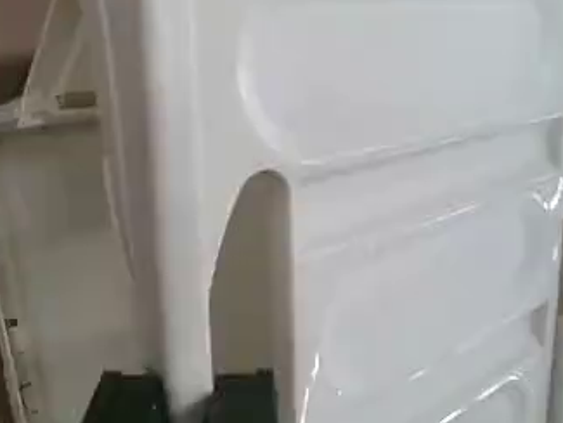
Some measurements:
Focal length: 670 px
<question>Quick one: depth of pixel <510, 188>? Reply in plain English.</question>
<answer>It's roughly 202 mm from the lens.</answer>
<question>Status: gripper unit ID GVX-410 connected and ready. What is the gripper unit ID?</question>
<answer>GVX-410</answer>
<question>Depth order question: does pixel <473, 144> come after the spot at <44, 274> going away from the camera? Write 1 for yes and 0 for no.</question>
<answer>0</answer>
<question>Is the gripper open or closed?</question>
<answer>Mostly closed</answer>
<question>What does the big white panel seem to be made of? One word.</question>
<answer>Plastic</answer>
<question>Judging from the image, how far is the spot at <44, 274> from pixel <392, 245>? Reply in plain English.</question>
<answer>I get 218 mm.</answer>
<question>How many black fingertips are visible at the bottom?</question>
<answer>Two</answer>
